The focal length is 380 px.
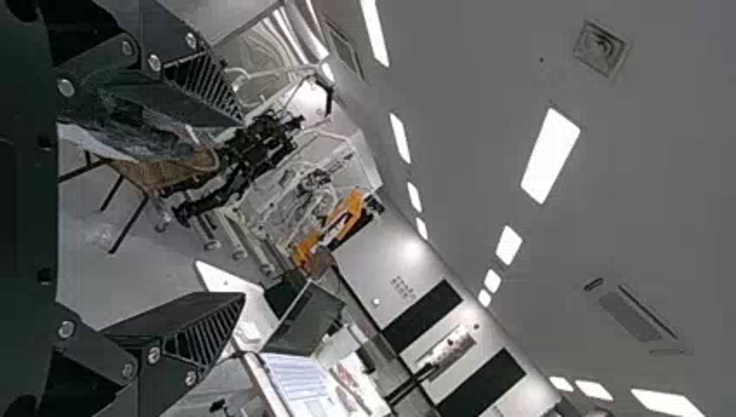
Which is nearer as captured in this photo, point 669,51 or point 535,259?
point 669,51

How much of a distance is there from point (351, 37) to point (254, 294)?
4.507 m

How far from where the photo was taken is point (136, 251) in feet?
7.645

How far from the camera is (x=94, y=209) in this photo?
225.1 centimetres

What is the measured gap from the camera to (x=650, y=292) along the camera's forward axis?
3081 millimetres

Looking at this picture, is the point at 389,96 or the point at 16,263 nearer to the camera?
the point at 16,263

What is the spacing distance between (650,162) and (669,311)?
158.4 centimetres

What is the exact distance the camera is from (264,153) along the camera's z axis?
10.736 feet

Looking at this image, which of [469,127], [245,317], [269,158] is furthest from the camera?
[469,127]

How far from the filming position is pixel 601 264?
345.3cm

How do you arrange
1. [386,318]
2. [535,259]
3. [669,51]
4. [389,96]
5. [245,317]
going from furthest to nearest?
[386,318] → [389,96] → [535,259] → [669,51] → [245,317]

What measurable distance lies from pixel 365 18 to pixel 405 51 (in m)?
0.703

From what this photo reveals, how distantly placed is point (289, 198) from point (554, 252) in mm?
3401

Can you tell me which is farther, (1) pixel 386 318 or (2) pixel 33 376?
(1) pixel 386 318

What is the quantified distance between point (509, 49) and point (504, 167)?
1.451m

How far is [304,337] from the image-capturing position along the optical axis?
3.892 feet

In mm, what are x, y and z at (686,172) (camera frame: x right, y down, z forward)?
(1725, -187, 2061)

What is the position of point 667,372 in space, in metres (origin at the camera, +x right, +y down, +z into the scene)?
(2.924, 1.655, 3.725)

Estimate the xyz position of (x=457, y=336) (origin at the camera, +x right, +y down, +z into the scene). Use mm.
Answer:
(1904, 2954, 8579)

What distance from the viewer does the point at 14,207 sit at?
79mm

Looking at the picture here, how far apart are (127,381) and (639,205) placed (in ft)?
10.088

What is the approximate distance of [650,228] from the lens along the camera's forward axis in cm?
259.8

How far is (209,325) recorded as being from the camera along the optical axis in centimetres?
15.0
